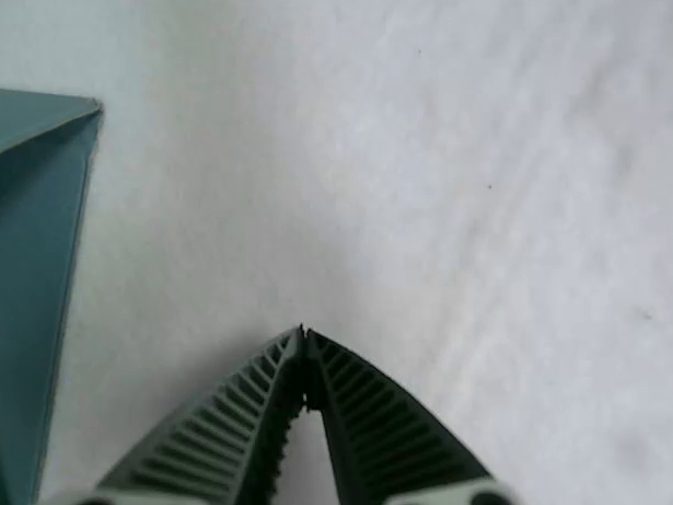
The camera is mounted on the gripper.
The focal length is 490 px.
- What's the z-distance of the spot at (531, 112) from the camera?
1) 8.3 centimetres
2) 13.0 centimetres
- 2
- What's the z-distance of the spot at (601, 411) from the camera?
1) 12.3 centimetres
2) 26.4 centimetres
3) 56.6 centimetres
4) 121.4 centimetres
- 1
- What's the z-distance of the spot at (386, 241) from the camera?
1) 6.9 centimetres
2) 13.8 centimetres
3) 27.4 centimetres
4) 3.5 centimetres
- 2
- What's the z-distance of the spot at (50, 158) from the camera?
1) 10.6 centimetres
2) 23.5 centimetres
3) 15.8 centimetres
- 3
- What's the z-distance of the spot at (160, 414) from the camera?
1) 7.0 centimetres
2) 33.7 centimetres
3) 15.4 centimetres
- 3
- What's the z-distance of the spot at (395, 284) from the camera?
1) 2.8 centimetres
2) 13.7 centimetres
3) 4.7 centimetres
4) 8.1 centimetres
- 2
